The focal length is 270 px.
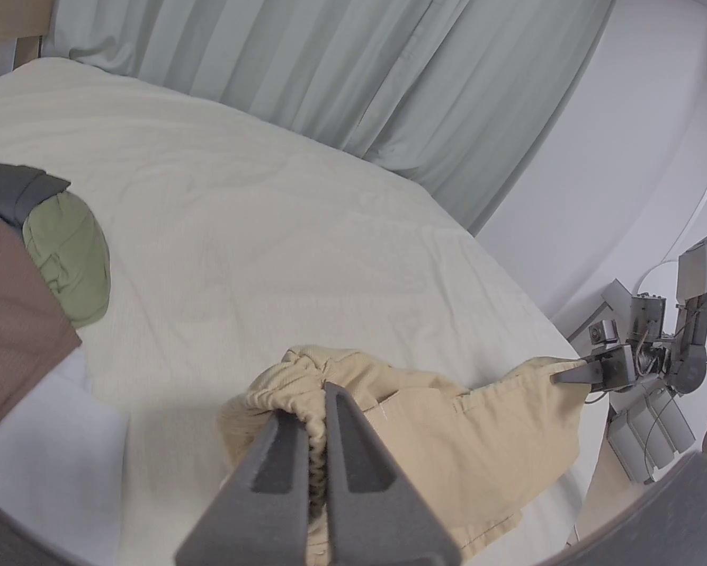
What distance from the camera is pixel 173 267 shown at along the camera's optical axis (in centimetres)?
26.8

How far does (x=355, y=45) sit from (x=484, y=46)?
2.398ft

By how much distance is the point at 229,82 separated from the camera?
0.834 m

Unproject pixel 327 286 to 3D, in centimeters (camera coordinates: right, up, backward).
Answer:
(-3.8, -0.5, -40.2)

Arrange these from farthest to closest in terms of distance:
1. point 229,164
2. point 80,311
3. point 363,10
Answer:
1. point 363,10
2. point 229,164
3. point 80,311

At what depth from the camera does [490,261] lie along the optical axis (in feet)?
3.705

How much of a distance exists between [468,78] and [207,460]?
1.714m

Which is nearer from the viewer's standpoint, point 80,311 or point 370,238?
point 80,311

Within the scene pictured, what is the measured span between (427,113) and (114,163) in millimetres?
1395

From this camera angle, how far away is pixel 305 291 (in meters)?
0.369

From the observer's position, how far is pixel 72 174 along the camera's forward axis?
24.1cm

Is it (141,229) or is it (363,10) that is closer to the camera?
(141,229)

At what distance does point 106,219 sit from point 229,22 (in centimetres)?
94.7

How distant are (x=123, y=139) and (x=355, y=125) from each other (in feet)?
3.479

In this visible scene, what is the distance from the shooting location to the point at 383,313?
1.410 feet

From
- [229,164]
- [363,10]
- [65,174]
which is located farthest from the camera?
[363,10]

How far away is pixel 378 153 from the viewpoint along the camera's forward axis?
134.7 centimetres

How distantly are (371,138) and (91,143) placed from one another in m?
1.186

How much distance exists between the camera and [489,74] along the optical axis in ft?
3.876

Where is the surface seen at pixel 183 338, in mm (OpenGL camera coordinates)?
(-157, -56, -228)

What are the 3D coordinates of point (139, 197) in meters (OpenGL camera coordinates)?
(-0.296, 0.113, -0.297)

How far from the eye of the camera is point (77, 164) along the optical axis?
10.00 inches

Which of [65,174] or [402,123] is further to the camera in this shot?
[402,123]
